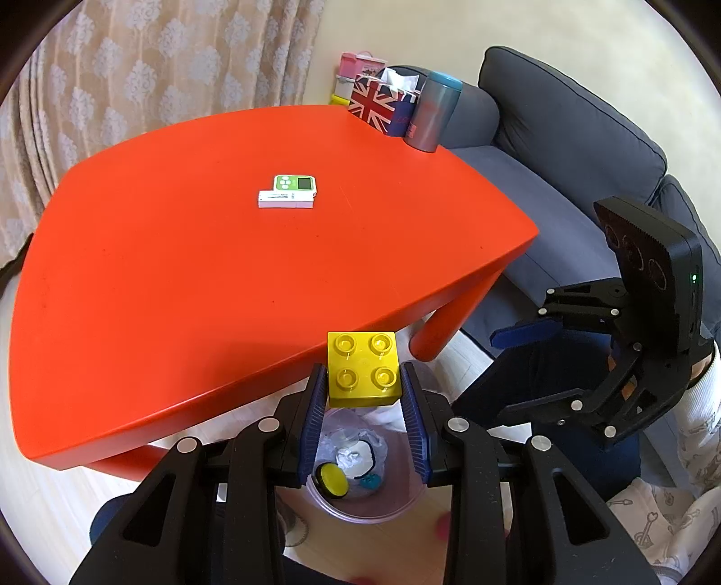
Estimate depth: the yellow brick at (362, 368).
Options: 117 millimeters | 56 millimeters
117 millimeters
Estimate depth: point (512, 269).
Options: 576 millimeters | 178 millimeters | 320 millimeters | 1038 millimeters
576 millimeters
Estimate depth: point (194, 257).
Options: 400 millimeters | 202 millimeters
202 millimeters
